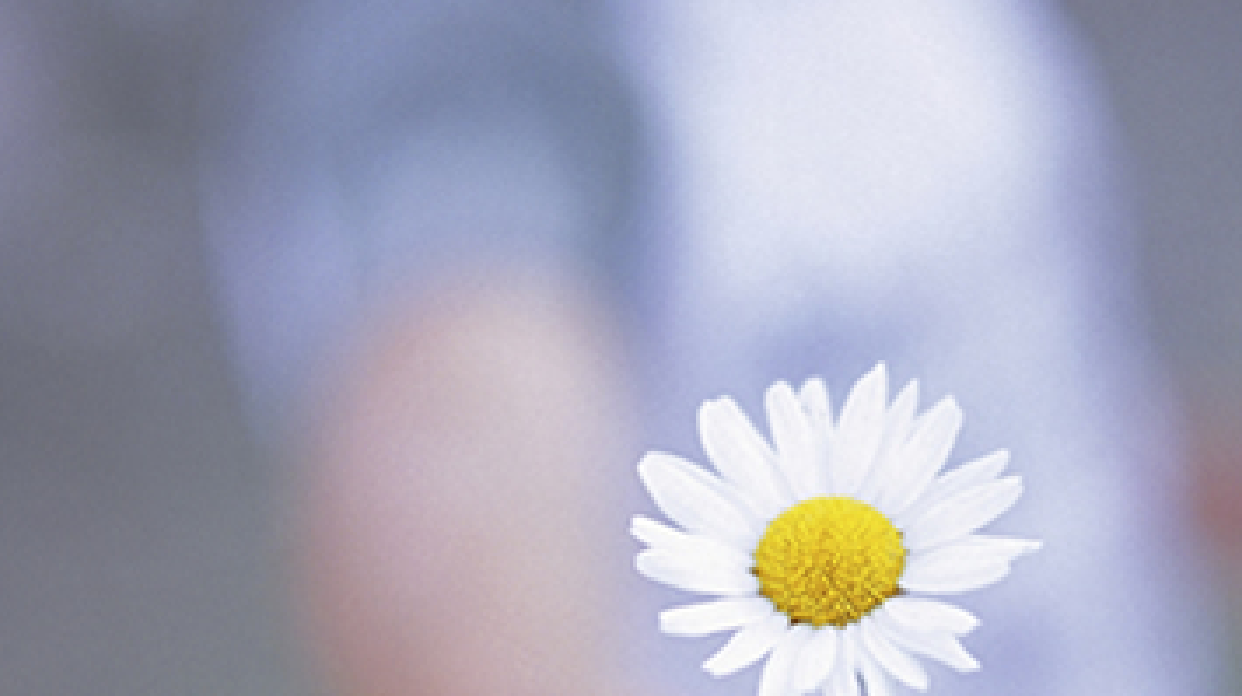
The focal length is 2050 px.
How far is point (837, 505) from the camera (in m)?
0.23
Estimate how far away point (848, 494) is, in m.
0.23
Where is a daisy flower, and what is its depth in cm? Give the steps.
Position in the image: (827, 540)
Opposite edges: (634, 536), (1033, 543)
Size in the image = √((1033 - 634)² + (543 - 536)²) = 399 px
Actual size ≈ 4.4 cm
Distance = focal length · actual size / size in the image = 2050 · 4.4 / 399 = 22.6 cm
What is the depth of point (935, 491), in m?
0.23
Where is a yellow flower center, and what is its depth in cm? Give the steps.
Position in the image: (830, 561)
Opposite edges: (757, 575), (900, 543)
Size in the image = √((900 - 757)² + (575 - 543)²) = 147 px
Actual size ≈ 1.6 cm
Distance = focal length · actual size / size in the image = 2050 · 1.6 / 147 = 22.3 cm
